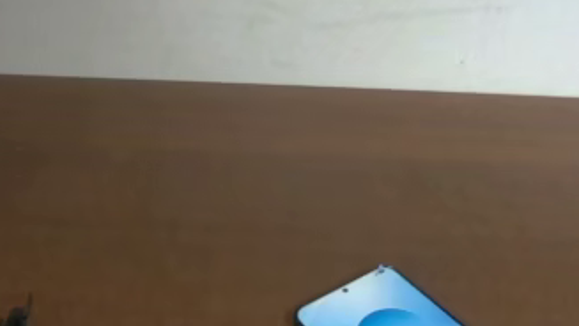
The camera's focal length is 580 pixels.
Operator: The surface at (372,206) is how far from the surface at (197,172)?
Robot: About 5.7 inches.
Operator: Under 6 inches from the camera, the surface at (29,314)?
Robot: no
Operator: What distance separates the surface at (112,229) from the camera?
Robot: Roughly 16.0 inches.
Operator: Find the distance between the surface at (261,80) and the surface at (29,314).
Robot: ~14.2 inches
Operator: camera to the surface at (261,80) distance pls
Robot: That's 24.6 inches.
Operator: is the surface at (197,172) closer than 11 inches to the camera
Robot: no
